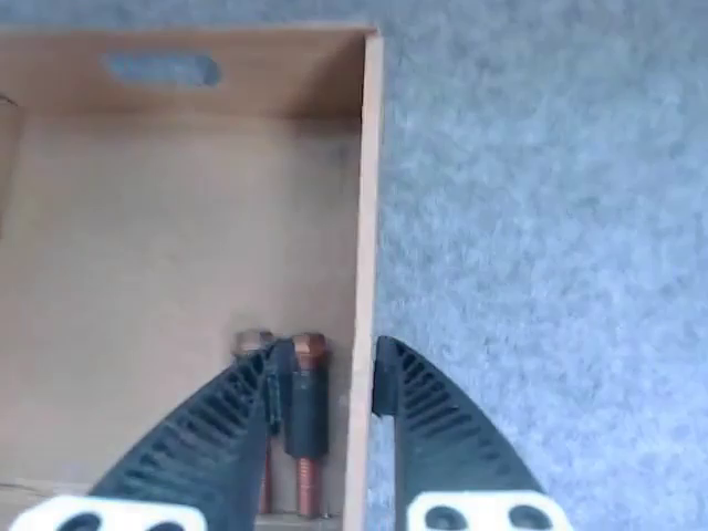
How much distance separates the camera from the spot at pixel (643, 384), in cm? 20.4 cm.
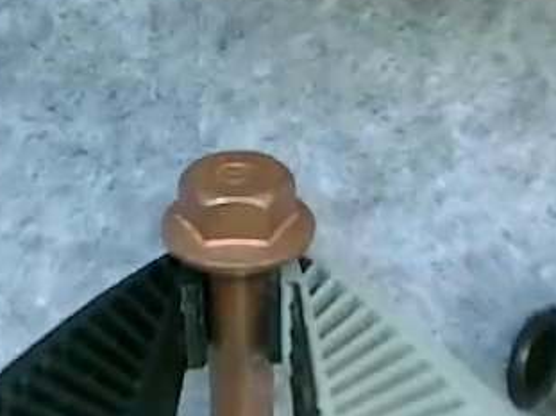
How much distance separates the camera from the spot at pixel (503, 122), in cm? 11.9 cm.
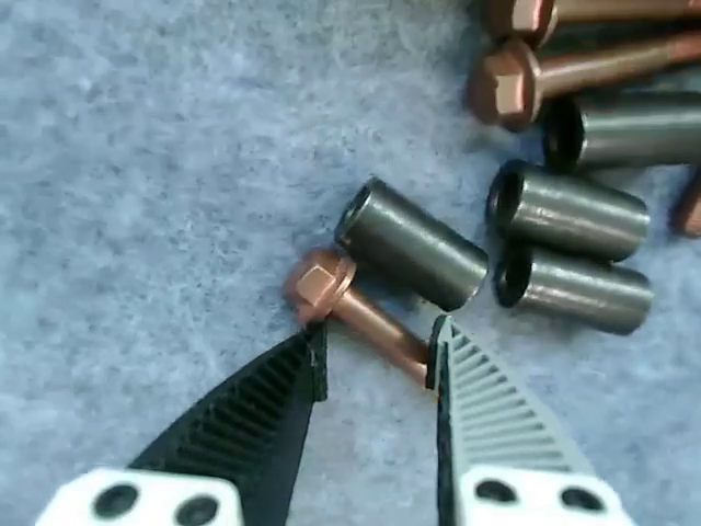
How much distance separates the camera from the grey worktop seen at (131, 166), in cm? 10.5 cm.
